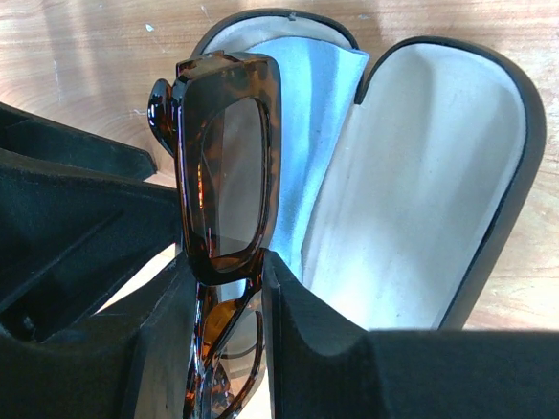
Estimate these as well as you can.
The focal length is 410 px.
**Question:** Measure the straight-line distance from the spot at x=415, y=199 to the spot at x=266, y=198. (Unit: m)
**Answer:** 0.060 metres

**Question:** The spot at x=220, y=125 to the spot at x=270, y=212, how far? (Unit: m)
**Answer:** 0.038 metres

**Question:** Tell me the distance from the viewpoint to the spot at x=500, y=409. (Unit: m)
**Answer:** 0.031 metres

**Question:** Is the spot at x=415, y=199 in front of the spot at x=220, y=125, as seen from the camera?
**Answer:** No

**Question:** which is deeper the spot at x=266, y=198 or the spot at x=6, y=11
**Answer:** The spot at x=6, y=11

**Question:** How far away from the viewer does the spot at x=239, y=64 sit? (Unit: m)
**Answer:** 0.112 metres

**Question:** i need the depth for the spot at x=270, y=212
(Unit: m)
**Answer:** 0.139 metres

